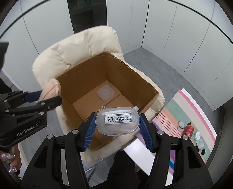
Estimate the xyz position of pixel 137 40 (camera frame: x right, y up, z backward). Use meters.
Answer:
(0.372, 0.942, -1.405)

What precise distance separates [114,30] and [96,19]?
0.587 m

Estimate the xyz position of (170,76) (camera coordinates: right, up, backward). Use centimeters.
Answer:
(82.6, 24.3, -121.1)

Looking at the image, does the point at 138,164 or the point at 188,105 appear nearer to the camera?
the point at 138,164

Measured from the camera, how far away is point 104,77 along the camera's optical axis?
540 mm

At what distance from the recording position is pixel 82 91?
19.27 inches

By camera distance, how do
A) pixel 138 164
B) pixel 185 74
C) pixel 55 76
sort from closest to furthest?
pixel 138 164, pixel 55 76, pixel 185 74

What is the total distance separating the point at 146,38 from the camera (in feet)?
4.051

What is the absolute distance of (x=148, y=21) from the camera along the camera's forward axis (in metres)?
0.957

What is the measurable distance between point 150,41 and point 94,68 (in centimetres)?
126.3

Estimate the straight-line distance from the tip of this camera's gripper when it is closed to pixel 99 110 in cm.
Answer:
36.6

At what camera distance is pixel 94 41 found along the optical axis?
0.447m

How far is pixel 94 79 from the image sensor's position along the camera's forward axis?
1.626ft

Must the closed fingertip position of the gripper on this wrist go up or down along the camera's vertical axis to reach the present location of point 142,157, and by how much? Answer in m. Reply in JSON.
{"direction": "down", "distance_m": 0.270}

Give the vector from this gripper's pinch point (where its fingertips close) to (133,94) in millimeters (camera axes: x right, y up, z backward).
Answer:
(79, 23, -312)

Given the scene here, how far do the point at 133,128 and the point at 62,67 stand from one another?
47.1cm

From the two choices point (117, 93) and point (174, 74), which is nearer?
point (117, 93)

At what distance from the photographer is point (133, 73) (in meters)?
0.348

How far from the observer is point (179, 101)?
1.552ft

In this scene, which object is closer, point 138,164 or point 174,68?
point 138,164

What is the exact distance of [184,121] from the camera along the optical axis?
402 millimetres

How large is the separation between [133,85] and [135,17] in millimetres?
1320

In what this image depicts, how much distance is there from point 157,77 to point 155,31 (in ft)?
2.371

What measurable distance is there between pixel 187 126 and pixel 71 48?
772 mm

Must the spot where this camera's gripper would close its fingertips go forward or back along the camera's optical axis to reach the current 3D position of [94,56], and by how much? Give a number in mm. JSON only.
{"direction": "forward", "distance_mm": 251}

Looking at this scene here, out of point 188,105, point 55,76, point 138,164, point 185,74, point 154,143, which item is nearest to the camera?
point 154,143

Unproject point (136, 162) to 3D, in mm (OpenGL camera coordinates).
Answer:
(90, -326, -317)
